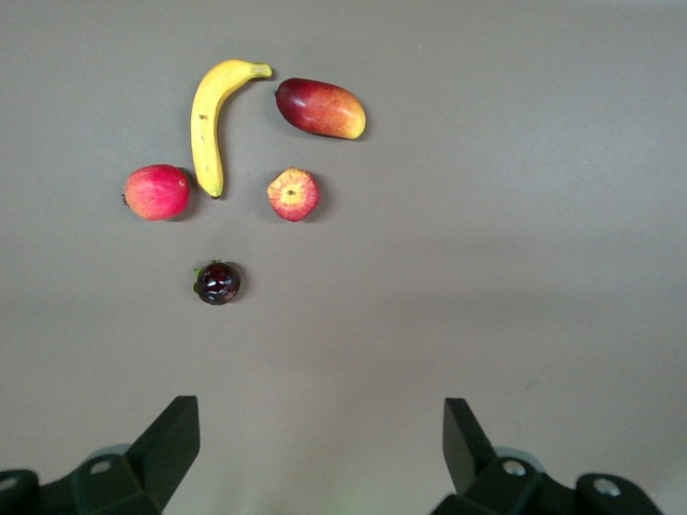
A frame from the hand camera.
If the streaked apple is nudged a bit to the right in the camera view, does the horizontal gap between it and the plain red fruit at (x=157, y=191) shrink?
no
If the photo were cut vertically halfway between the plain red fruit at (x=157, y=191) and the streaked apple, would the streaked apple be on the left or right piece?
right
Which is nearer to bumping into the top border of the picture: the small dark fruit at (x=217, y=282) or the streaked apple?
the streaked apple
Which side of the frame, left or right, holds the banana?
left
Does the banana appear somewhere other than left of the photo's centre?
no
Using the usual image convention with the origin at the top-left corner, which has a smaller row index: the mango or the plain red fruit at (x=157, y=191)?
the mango
